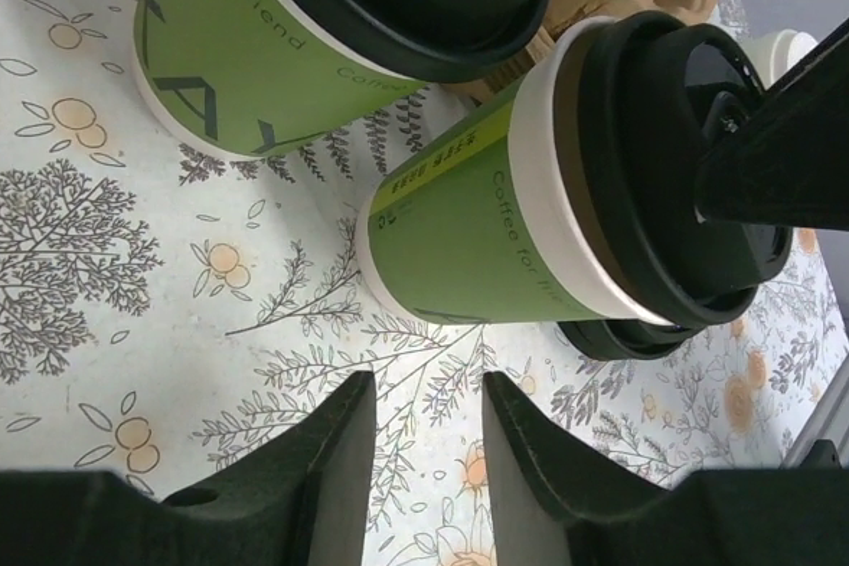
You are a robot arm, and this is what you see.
<question>In the camera frame (x right, y up, z backward), what are the coordinates of the cup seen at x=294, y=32 if the origin is placed at the point where the gripper's fingertips meet? Use centimeters.</question>
<answer>(-2.8, 7.4, 2.0)</answer>
<question>Could you work out the 3D offset from the gripper's fingertips to the black plastic lid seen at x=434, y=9? Three numbers please, in centimeters, along the camera axes: x right, y up, z backward.</question>
<answer>(0.1, 7.6, 2.8)</answer>
